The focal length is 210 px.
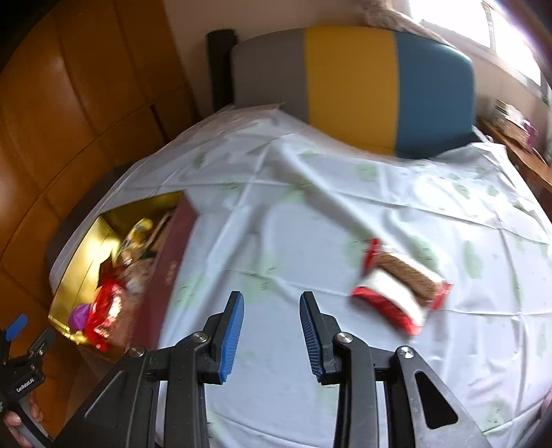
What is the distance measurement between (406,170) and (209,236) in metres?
0.387

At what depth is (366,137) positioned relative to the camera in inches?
29.31

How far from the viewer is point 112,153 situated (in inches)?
30.88

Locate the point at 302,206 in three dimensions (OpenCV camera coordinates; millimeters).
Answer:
(48, -52, 315)

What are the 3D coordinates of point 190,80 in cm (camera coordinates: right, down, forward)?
(-55.3, -110.9, 107.6)

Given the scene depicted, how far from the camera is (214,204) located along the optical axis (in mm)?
358

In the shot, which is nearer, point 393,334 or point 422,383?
point 422,383

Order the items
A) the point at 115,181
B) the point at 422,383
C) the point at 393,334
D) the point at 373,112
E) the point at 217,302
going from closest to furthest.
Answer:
1. the point at 422,383
2. the point at 393,334
3. the point at 217,302
4. the point at 115,181
5. the point at 373,112

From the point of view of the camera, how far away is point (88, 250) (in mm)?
338

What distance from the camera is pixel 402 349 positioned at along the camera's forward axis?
6.2cm

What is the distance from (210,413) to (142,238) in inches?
11.14

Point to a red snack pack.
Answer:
(400, 293)

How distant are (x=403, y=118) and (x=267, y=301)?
860 mm

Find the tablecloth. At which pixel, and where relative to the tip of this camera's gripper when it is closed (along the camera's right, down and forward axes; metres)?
(276, 224), offset (0.006, -0.060, 0.173)

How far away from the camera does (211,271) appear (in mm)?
273

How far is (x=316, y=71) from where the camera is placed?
644mm

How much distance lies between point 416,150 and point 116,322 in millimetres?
1044

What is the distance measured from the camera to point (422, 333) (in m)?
0.173

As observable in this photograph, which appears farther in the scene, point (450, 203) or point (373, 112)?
point (373, 112)
